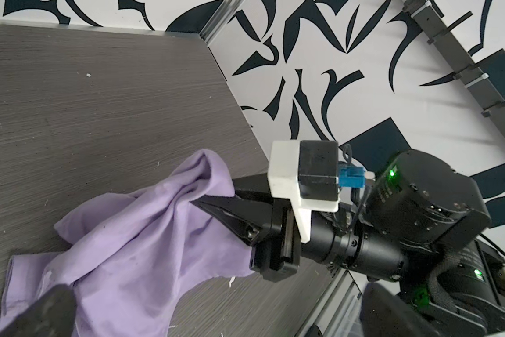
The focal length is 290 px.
To grab the cloth near column 152, row 245, do I steer left or right? Format: JSON -> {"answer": "left"}
i need the depth for the cloth near column 152, row 245
Report lengths in inches. Format: JSON -> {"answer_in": 11.2}
